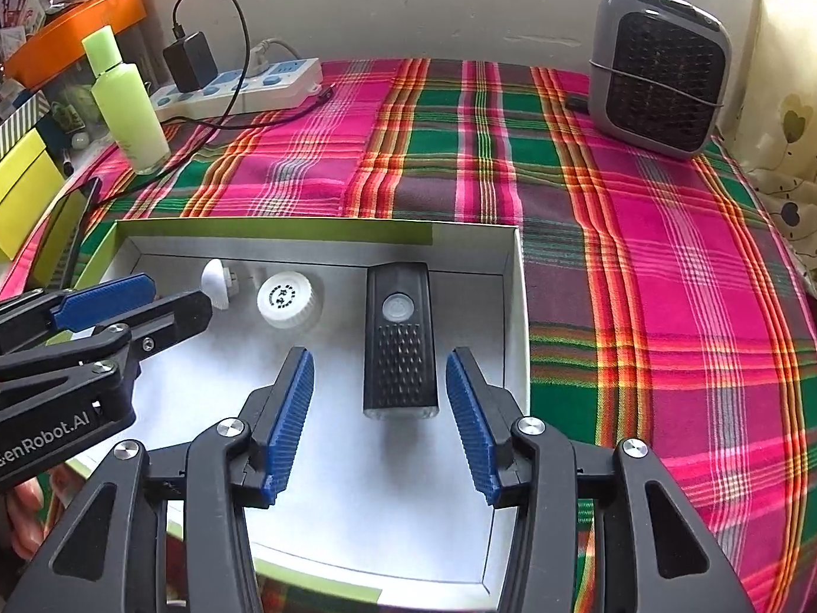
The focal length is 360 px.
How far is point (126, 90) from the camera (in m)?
0.235
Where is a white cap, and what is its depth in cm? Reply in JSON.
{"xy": [285, 297], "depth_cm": 15.9}
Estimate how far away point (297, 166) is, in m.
0.251
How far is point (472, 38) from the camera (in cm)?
39.8
